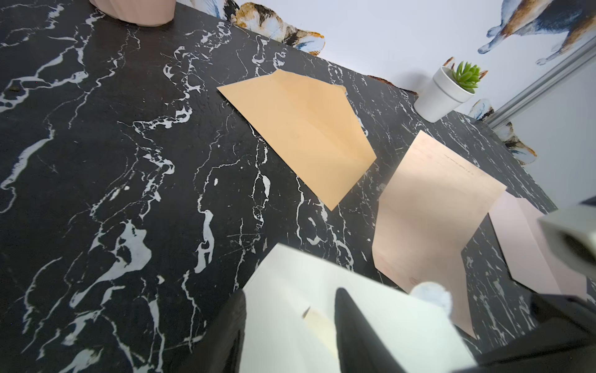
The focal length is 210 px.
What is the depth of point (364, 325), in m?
0.070
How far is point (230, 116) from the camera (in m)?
0.269
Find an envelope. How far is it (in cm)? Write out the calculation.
Pixel: (296, 109)
Opposite edges: (268, 74), (361, 175)
Apparent size = sqrt((361 - 268)^2 + (175 - 74)^2) = 137 px
True size: about 21.5 cm
Distance = focal length * true size / apparent size = 210 * 21.5 / 137 = 33.0 cm
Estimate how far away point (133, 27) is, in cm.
28.7
